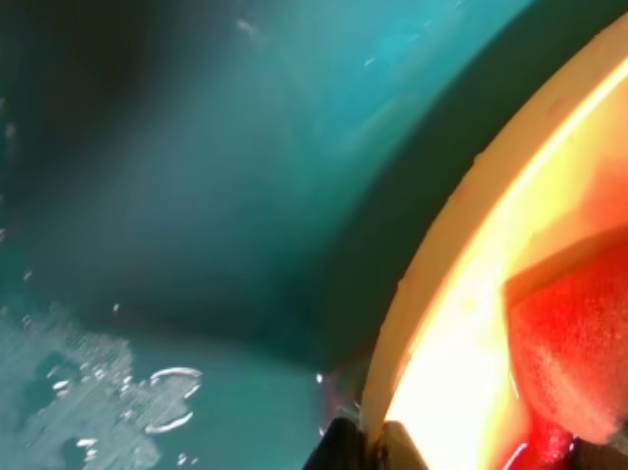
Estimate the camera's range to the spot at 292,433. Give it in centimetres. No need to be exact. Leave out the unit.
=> 11
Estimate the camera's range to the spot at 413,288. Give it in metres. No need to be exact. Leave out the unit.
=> 0.10
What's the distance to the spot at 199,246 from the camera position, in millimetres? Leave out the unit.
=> 85
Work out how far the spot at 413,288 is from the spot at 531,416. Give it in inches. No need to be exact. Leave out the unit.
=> 2
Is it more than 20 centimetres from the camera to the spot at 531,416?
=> No
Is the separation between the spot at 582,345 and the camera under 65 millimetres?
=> No
